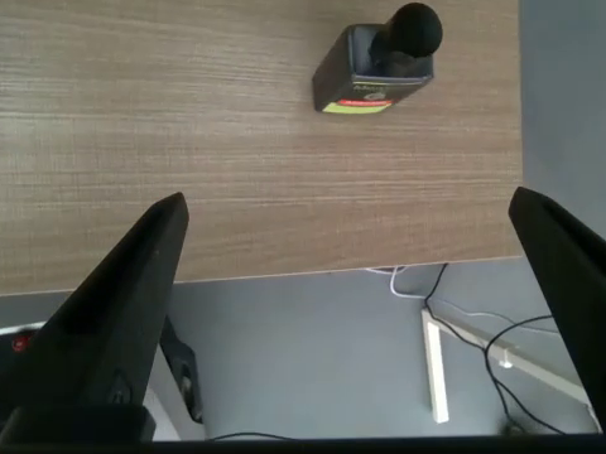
Given the point at (x=215, y=155) and the point at (x=143, y=246), return the one closer to the camera. Answer: the point at (x=143, y=246)
I'd like the distance from the camera to the point at (x=493, y=183). Answer: approx. 39.7 cm
Camera-to-point at (x=236, y=241) range? Answer: approx. 34.6 cm
Guess how far the point at (x=392, y=275) is from the lens. Answer: approx. 110.7 cm
From the camera's point of view, is the point at (x=432, y=125) or the point at (x=559, y=150) farther away? Answer: the point at (x=559, y=150)
